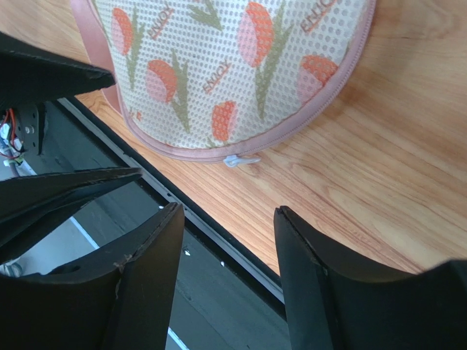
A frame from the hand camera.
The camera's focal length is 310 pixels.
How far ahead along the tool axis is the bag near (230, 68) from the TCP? 2.6in
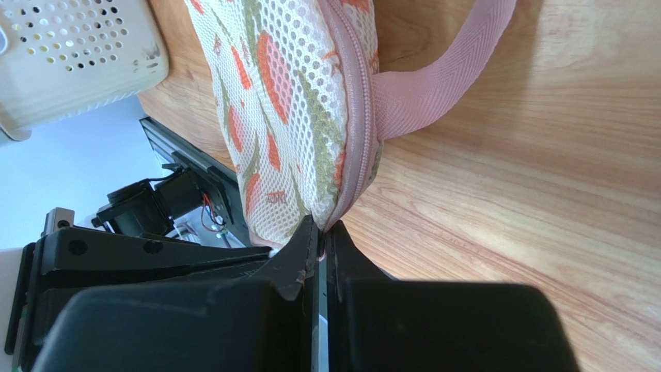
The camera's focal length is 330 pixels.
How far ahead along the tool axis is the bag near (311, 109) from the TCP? 0.5in
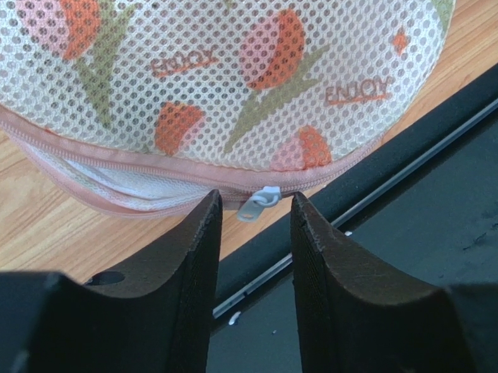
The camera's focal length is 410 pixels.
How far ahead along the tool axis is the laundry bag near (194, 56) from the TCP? 1.0in
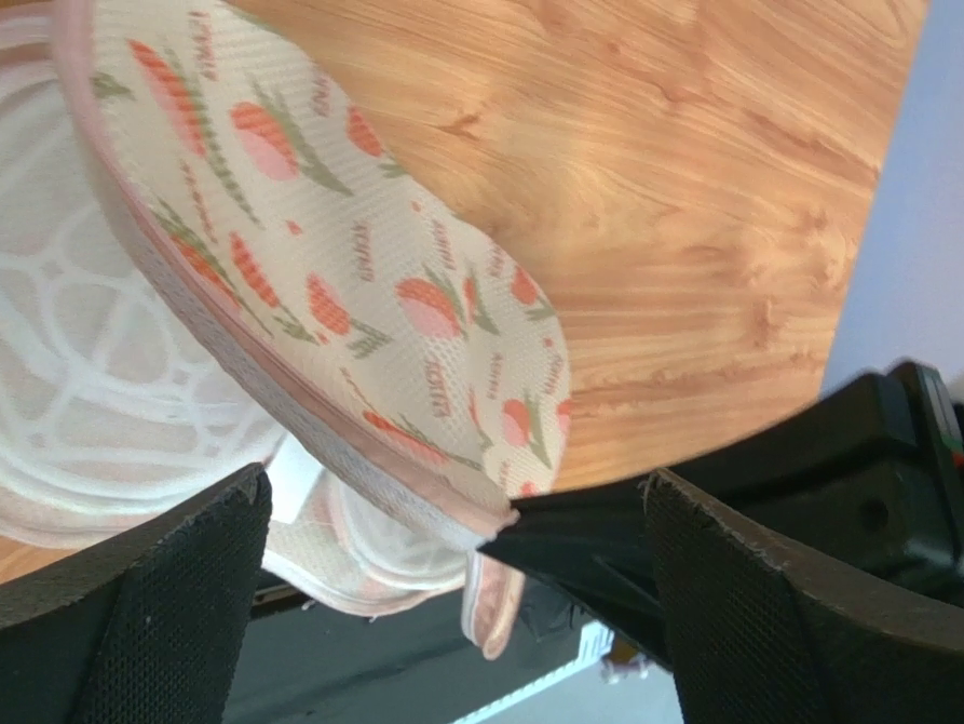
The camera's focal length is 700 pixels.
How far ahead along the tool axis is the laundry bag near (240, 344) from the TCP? 1.4in
